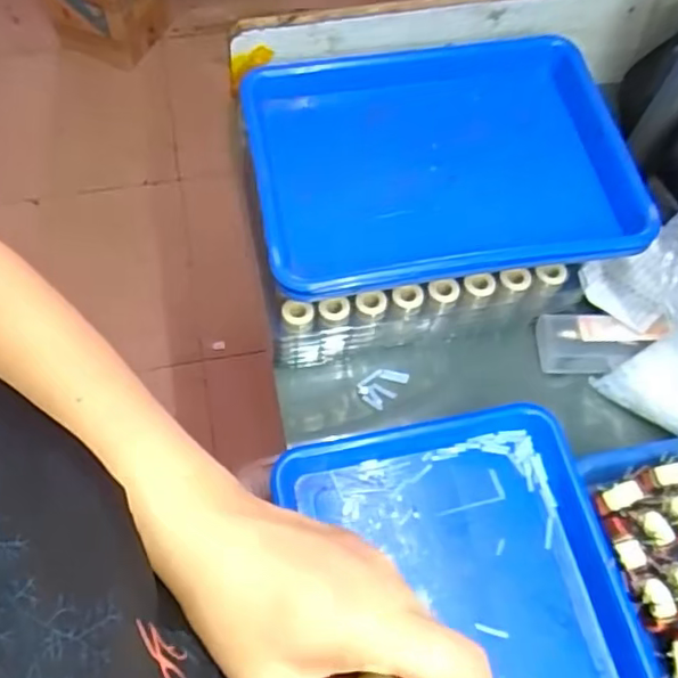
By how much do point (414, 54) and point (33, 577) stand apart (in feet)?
1.963

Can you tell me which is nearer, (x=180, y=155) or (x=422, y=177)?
(x=422, y=177)

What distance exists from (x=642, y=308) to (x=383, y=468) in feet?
0.923

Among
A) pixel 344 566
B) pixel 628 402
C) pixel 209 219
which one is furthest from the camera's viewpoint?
pixel 209 219

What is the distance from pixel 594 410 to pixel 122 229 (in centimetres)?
126.8

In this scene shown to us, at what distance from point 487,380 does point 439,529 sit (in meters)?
0.152

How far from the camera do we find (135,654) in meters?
0.202

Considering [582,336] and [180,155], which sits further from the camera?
[180,155]

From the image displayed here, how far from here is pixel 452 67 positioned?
0.643 m

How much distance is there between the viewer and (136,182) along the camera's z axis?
60.96 inches

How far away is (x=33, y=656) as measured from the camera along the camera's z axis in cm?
16.5

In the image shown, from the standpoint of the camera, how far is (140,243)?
61.20 inches

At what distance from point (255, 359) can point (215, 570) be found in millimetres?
1118

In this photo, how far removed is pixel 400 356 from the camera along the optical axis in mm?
621

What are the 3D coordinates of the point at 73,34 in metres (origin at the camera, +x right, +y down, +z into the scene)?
(-0.668, -0.762, 1.632)

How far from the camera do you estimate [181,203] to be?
5.079 feet

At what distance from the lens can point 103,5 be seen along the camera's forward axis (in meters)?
1.548

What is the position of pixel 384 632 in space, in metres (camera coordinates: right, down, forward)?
(0.017, 0.109, 0.242)

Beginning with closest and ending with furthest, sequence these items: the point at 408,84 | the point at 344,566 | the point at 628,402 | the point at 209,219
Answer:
the point at 344,566
the point at 628,402
the point at 408,84
the point at 209,219

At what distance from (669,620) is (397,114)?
492mm

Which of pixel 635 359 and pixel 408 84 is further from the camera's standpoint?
pixel 408 84

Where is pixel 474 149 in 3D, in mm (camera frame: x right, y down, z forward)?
(128, -180, 650)

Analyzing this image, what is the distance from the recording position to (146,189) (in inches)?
60.76
